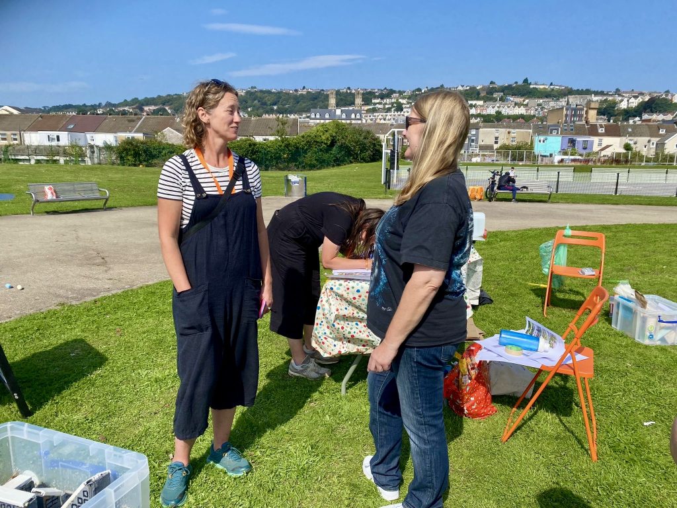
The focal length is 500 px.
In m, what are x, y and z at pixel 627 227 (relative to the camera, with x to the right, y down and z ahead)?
(6.90, -0.64, 11.83)

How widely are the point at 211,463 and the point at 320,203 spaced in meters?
1.95

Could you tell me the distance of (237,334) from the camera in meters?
2.66

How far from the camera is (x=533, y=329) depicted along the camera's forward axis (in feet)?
11.8

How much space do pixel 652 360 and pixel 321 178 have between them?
23.7m

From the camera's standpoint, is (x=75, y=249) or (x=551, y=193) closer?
(x=75, y=249)

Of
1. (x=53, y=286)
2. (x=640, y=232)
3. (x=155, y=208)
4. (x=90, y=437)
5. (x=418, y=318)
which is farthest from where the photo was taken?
(x=155, y=208)

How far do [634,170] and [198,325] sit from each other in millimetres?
32482

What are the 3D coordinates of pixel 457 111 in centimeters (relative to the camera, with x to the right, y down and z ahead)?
(47, -56, 195)

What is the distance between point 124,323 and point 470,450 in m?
3.84

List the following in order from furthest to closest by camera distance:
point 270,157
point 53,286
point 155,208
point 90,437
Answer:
point 270,157, point 155,208, point 53,286, point 90,437

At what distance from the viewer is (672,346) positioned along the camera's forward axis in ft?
16.3

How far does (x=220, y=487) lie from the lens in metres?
2.84

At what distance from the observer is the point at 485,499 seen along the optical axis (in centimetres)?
281

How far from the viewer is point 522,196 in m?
19.3

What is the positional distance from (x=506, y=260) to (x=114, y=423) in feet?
22.6

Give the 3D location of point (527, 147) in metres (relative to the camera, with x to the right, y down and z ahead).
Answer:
(30.37, -17.01, 79.50)

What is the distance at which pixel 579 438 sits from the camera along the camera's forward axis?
3393 mm

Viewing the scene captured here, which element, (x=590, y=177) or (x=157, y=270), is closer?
(x=157, y=270)

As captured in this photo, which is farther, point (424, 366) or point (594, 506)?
point (594, 506)

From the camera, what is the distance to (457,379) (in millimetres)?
3684

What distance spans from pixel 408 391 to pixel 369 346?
1.49 m

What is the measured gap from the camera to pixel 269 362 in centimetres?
453
